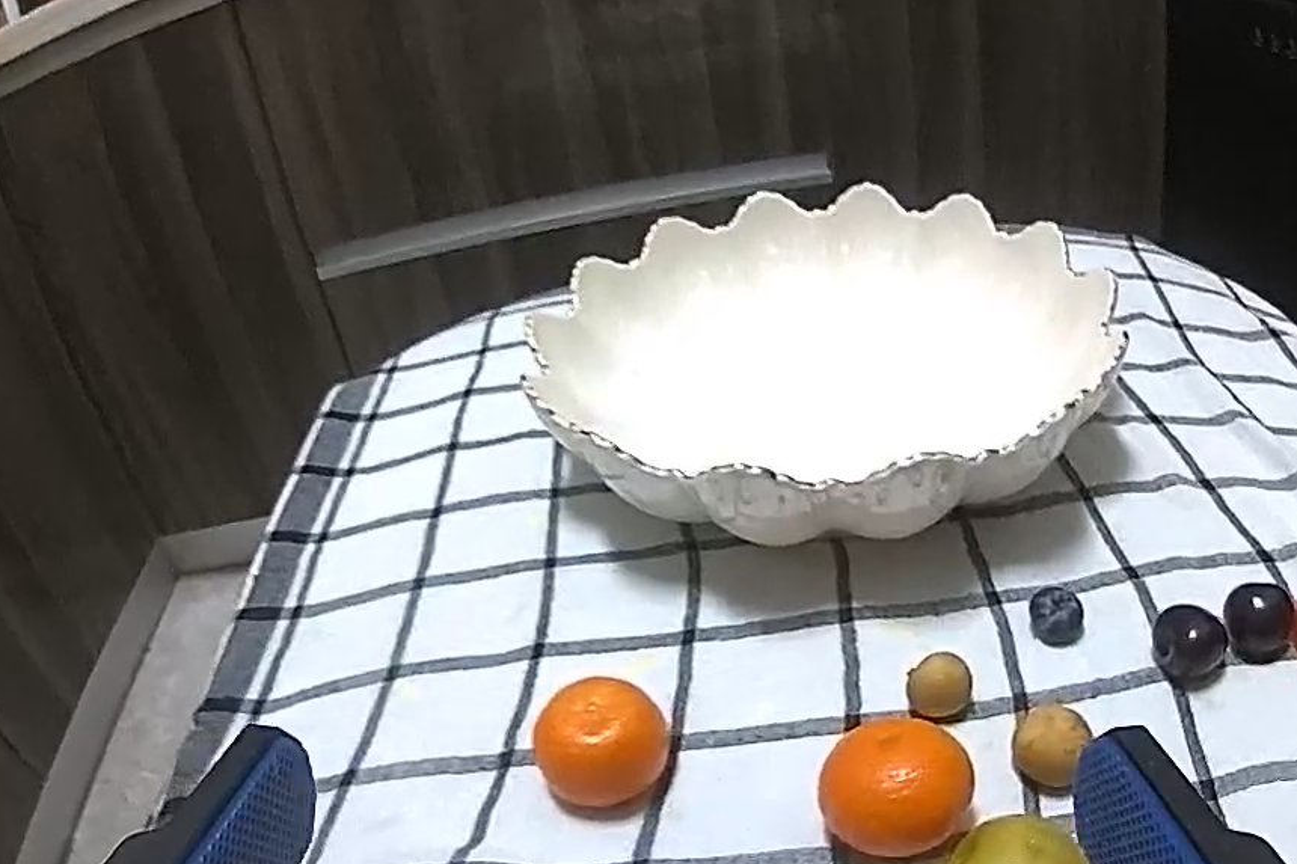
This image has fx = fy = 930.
### If a detector's box for the smaller orange at column 599, row 739 landed squarely on the yellow-green fruit at column 1051, row 733, is the box displaced to the left or right of where it belongs?
Right

### To make the smaller orange at column 599, row 739 bump the large orange at column 893, row 780 by a sideways shove, should the shove go leftward or rightward, as the camera sees it?
Rightward

### Measured horizontally, which side edge of the photo is a longer distance from the scalloped white bowl at column 858, row 365: right or left?
Left

### Relative to the yellow-green fruit at column 1051, row 733, is steering to the right a move away from or toward it?
Toward

